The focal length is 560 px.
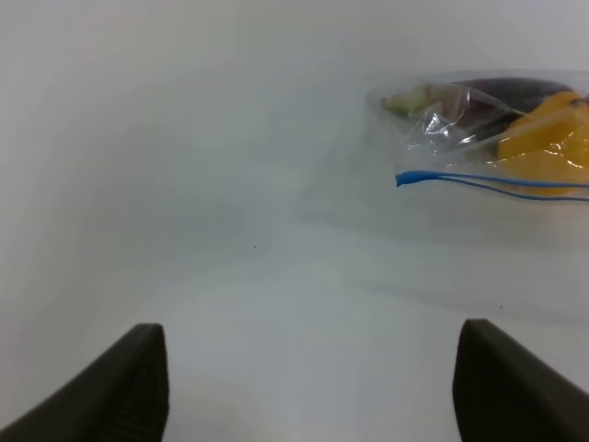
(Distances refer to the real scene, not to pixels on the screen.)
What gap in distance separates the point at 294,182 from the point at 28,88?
0.791 feet

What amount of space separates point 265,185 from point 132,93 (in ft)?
0.495

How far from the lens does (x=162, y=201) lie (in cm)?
41.8

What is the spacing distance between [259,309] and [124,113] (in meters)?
0.214

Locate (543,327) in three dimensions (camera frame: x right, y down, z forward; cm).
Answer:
(17.1, 7.5, 38.6)

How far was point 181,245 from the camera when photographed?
1.297 ft

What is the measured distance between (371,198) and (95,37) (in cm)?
30.3

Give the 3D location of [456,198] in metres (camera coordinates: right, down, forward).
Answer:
(0.131, -0.015, 0.450)

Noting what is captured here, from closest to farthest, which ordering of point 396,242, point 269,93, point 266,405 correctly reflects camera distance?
point 266,405 < point 396,242 < point 269,93

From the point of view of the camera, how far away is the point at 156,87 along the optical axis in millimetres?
494

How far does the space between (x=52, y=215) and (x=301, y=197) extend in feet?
0.592

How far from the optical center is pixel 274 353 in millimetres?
353

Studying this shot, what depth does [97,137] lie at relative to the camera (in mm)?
450

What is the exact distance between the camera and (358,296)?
38.5 cm

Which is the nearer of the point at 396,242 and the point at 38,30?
the point at 396,242

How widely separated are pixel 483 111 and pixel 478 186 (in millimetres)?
62

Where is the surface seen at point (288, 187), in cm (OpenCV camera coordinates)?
(-0.4, -2.4, 43.9)

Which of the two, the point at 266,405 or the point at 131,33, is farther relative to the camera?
the point at 131,33

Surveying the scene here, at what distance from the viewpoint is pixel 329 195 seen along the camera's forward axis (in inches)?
17.26

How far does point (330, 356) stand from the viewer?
0.355 metres

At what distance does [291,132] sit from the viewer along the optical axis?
477 mm

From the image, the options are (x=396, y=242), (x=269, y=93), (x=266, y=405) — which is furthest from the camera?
(x=269, y=93)
